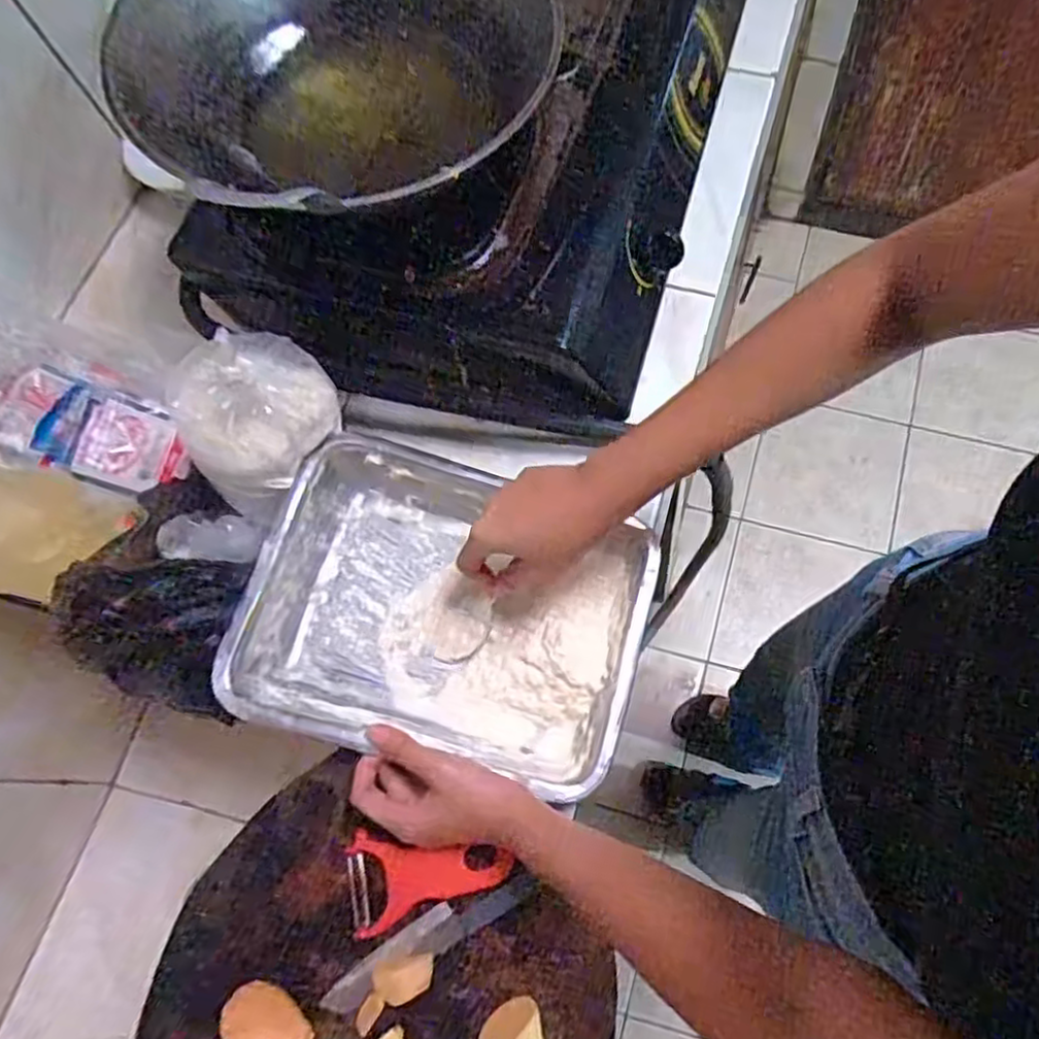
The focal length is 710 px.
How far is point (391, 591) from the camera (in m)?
0.500
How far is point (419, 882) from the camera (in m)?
0.489
